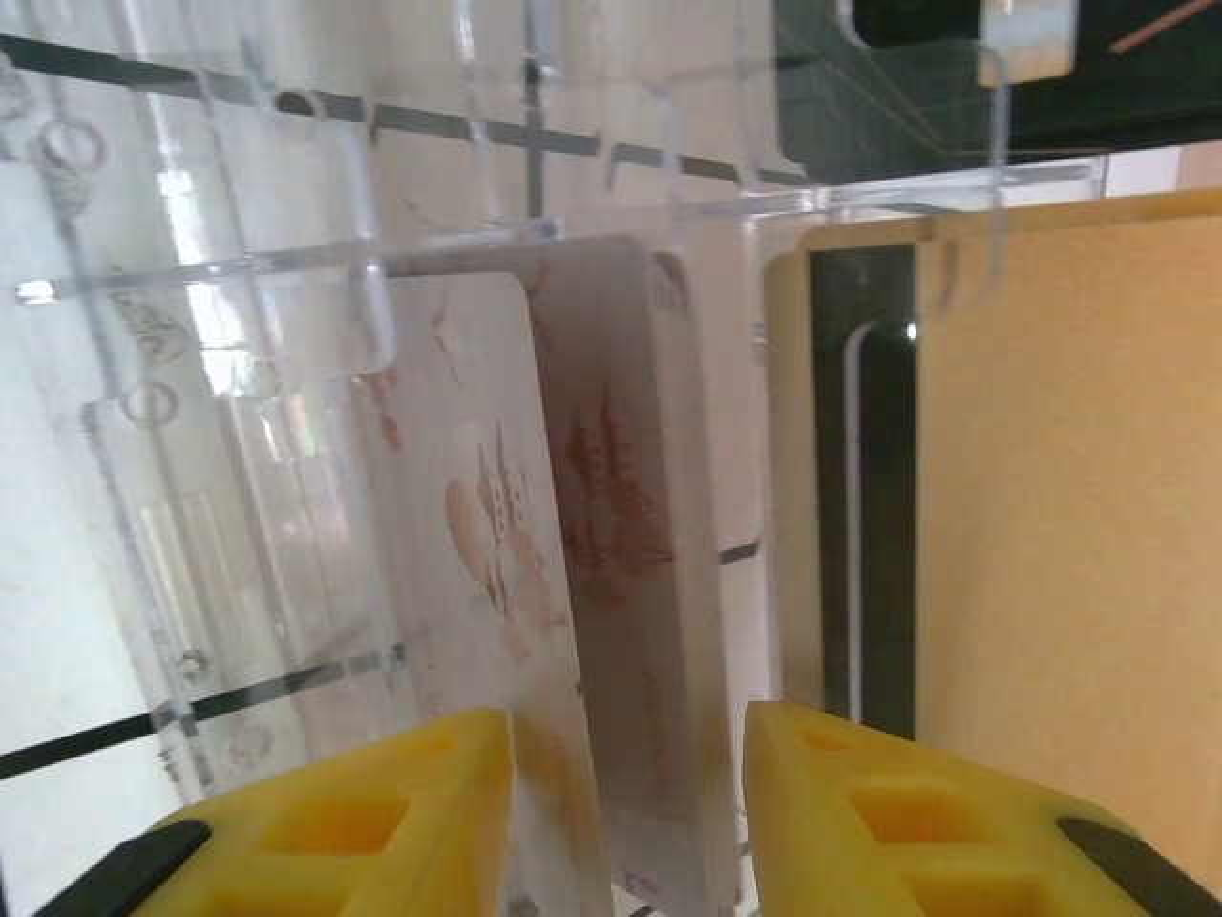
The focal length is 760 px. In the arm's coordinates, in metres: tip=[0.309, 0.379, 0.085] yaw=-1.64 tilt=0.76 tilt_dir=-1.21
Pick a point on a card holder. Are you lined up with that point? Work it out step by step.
Card holder: pixel (239, 392)
Going straight down, the gripper lands at: (627, 745)
Offset right in the image ≈ -0.024 m
Offset up in the image ≈ 0.042 m
Image right, in the arm's axes = (cos(yaw), sin(yaw)) = (cos(-1.64), sin(-1.64)) = (-0.069, -0.998)
Image up, in the arm's axes = (-sin(yaw), cos(yaw)) = (0.998, -0.069)
Move = offset right × image right + offset up × image up = -0.024 × (-0.069, -0.998) + 0.042 × (0.998, -0.069) = (0.044, 0.021) m
Goal = tip + move = (0.309, 0.379) + (0.044, 0.021) = (0.353, 0.400) m
Distance to move = √(0.044² + 0.021²) = 0.049 m
Lined up (within 0.02 m)? 0.049 ≥ 0.02, so no
